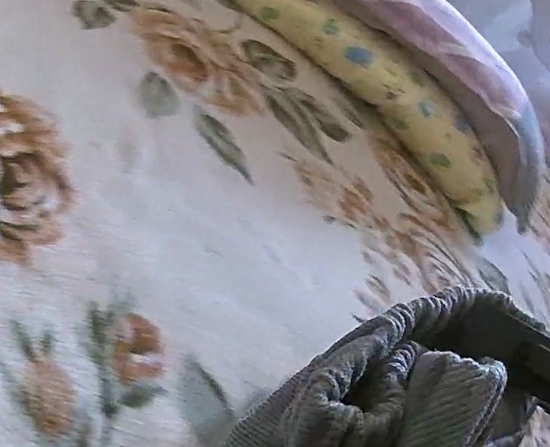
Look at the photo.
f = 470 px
[request] Depth estimate for the spot at pixel x=454, y=149, please. Measure in centimeters.
[reply] 57.8 cm
[request] Depth estimate for the spot at pixel x=335, y=78, please. Measure in centimeters.
[reply] 63.5 cm
[request] Depth estimate for the spot at pixel x=2, y=196, please. Measure in centimeters.
[reply] 23.7 cm
[request] Depth estimate for the spot at pixel x=204, y=131, please. Measure in centimeters.
[reply] 39.1 cm
[request] Depth estimate for the spot at pixel x=480, y=226, please. Measure in centimeters.
[reply] 59.6 cm
[request] Depth estimate for the spot at pixel x=268, y=374, please. Measure in centimeters.
[reply] 27.3 cm
[request] Estimate, in the real 3D scene, the distance from the spot at pixel x=268, y=374 to the spot at pixel x=7, y=394. Measure in centimeters.
[reply] 15.6 cm
[request] Find the distance between the spot at pixel x=7, y=394 and the camera. Measure in centimeters.
[reply] 17.2 cm
